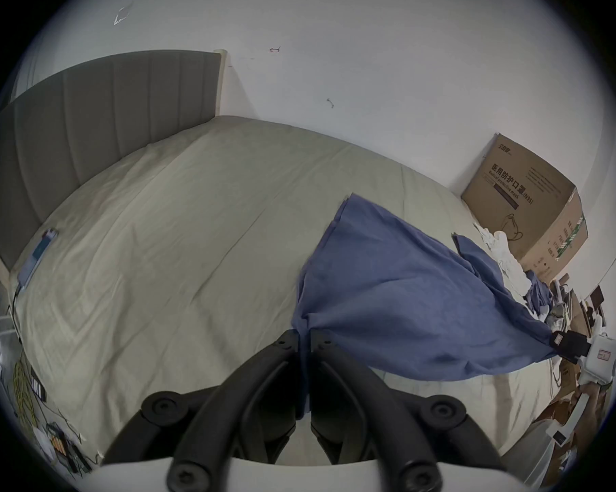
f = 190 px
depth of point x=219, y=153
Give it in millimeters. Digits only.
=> 460
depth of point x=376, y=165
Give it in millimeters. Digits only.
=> 699
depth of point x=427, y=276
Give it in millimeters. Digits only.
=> 304
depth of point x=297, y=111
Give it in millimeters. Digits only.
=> 823
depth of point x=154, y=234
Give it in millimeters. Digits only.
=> 234
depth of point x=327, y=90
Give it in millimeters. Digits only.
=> 729
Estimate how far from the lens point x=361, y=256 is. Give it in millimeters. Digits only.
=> 299
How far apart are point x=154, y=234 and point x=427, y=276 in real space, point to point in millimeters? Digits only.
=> 460
